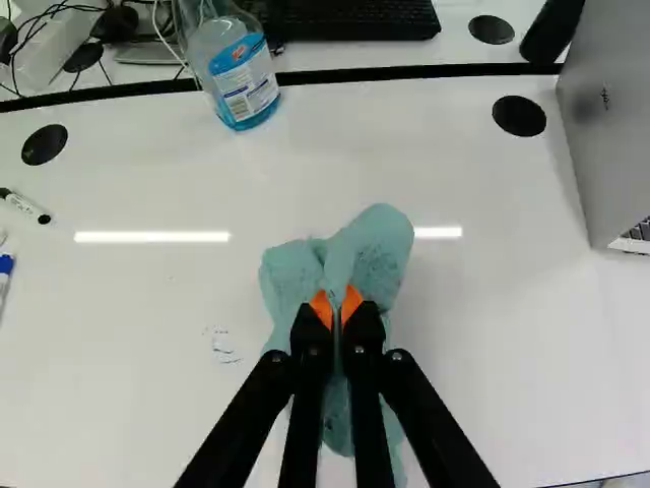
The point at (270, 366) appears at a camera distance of 5 in.
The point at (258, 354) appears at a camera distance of 12 in.
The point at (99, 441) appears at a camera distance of 11 in.
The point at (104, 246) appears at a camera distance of 14 in.
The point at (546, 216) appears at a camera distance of 14 in.
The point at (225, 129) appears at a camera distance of 16 in.
